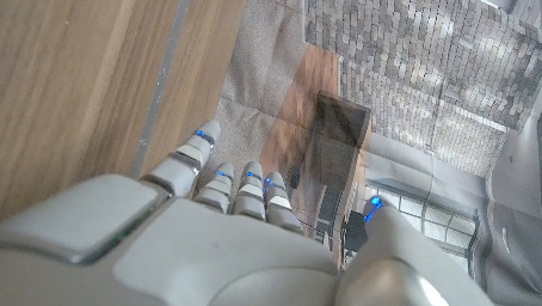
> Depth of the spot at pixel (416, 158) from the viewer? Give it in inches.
I'd say 21.6 inches.
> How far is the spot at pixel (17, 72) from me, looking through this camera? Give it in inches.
It's 4.9 inches away.
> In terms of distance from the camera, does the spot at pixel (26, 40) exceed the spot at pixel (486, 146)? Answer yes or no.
no
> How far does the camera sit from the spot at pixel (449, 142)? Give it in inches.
It's 22.4 inches away.
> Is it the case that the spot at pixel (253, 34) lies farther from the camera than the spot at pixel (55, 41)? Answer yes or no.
yes
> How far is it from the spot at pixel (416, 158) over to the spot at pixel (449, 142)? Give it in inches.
I'd say 4.0 inches.
